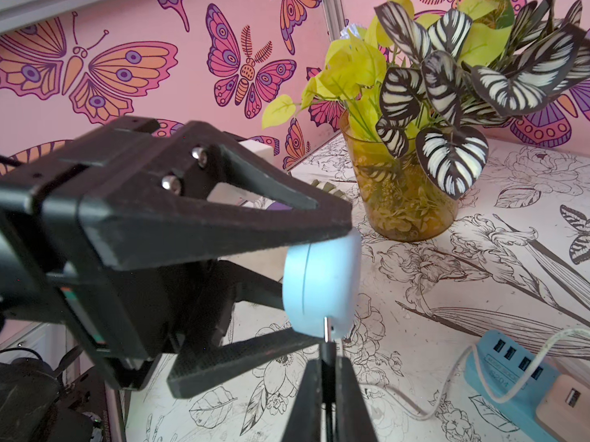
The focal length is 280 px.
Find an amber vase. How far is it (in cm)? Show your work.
Location: (409, 209)
Edges: (343, 114), (431, 237)
Apparent span = √((431 − 343)² + (237 − 114)²) = 151 px
Actual span ≈ 20.7 cm
Depth = focal length × actual span / apparent span = 280 × 20.7 / 151 = 38.4 cm
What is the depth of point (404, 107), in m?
0.233
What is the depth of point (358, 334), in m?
0.337
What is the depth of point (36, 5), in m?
0.379
